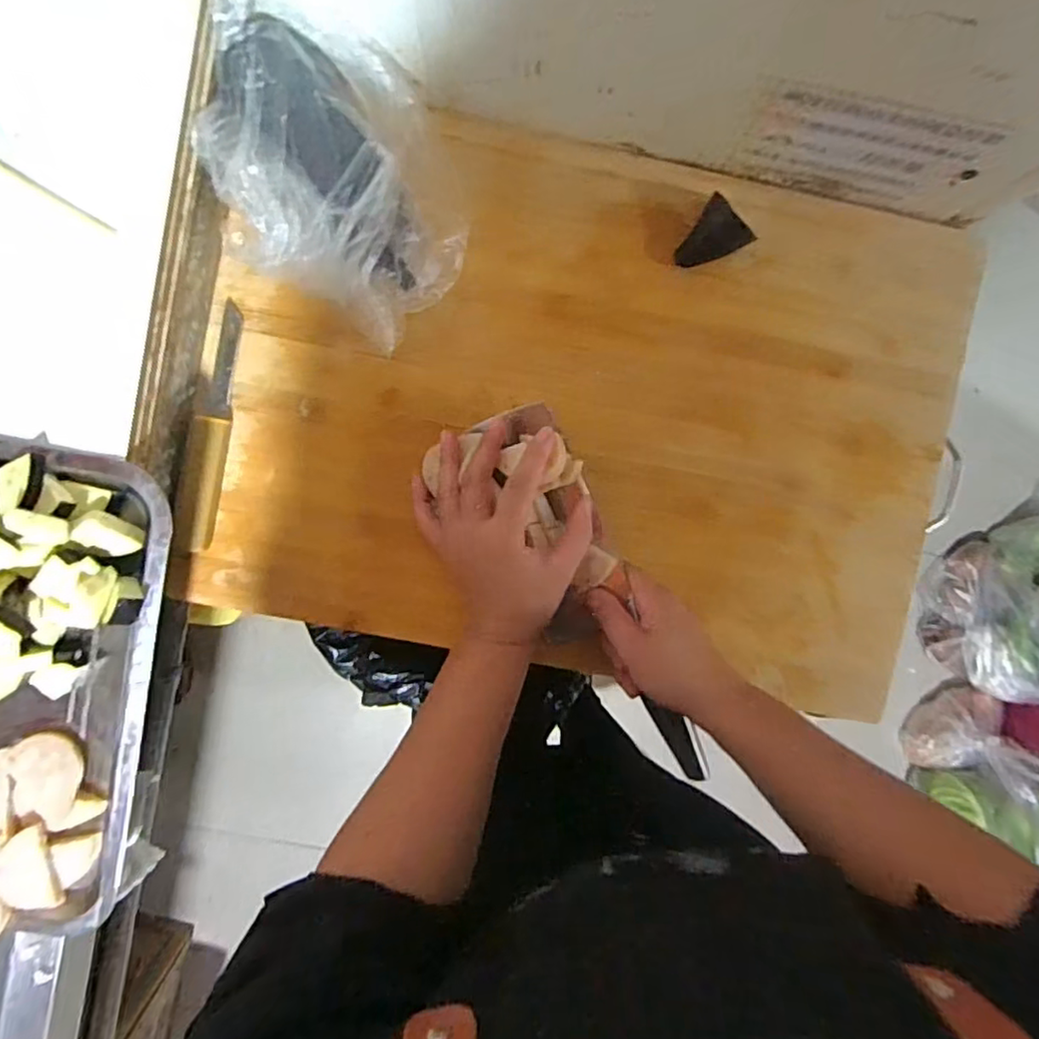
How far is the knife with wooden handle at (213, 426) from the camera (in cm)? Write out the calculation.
Edges: (231, 299), (187, 554)
True span ≈ 18.6 cm
Span in the image = √((231 - 187)² + (554 - 299)²) = 259 px
Focal length ≈ 620 px
Depth = focal length · true span / span in the image = 620 · 18.6 / 259 = 44.5 cm
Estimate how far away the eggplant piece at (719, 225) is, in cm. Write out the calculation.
Edges: (675, 265), (737, 213)
True span ≈ 5.8 cm
Span in the image = √((737 - 675)² + (265 - 213)²) = 81 px
Depth = focal length · true span / span in the image = 620 · 5.8 / 81 = 44.4 cm
